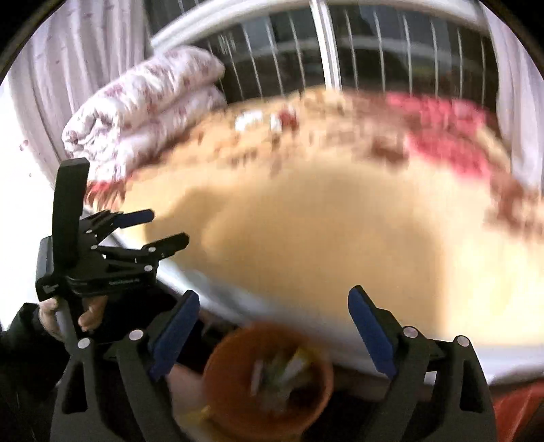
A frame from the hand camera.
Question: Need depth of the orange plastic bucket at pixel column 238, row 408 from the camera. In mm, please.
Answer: 339 millimeters

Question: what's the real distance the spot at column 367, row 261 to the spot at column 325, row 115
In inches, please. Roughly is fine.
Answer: 17 inches

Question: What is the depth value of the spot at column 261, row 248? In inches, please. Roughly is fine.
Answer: 8 inches

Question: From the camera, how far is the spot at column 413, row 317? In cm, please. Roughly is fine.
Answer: 13 centimeters

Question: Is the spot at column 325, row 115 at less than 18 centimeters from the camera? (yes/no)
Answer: no

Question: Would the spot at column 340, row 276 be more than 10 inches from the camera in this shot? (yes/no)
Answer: no

